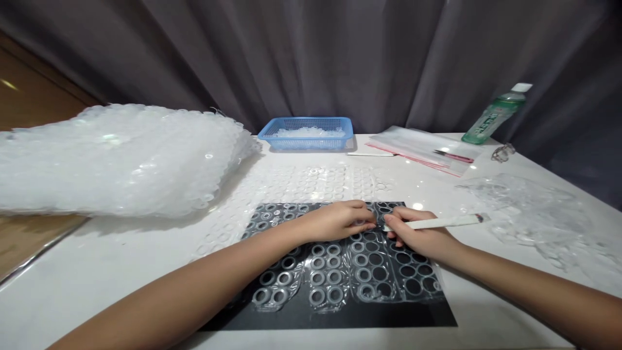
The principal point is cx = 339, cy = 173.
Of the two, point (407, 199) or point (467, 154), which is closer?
point (407, 199)

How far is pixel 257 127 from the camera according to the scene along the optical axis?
543mm

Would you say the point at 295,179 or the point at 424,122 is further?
the point at 424,122

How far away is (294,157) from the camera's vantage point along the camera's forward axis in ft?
1.472

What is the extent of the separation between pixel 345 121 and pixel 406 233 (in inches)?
19.35

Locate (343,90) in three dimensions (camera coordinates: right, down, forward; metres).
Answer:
(0.012, -0.334, 0.470)

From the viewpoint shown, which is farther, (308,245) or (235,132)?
(235,132)

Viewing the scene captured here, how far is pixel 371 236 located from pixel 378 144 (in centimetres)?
36.5

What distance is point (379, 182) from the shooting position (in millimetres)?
364

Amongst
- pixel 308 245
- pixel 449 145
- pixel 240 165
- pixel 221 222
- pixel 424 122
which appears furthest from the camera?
pixel 424 122

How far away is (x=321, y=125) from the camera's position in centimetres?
56.1

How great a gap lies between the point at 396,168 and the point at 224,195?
1.331 feet

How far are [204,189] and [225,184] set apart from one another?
72mm

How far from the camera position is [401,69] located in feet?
1.385

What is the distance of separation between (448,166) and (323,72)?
48.0cm

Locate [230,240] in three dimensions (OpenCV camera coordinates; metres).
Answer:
(-0.178, 0.143, 0.253)

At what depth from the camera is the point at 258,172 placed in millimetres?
388

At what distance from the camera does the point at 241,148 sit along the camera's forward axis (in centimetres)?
39.5

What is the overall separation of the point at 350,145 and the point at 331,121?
15.7cm

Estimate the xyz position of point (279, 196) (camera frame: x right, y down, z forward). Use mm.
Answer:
(-128, 62, 331)

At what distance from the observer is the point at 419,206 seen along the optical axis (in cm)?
31.3

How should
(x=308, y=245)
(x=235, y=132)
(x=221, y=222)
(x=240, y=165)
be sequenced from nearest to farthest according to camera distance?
(x=308, y=245), (x=221, y=222), (x=235, y=132), (x=240, y=165)

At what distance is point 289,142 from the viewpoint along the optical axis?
17.75 inches
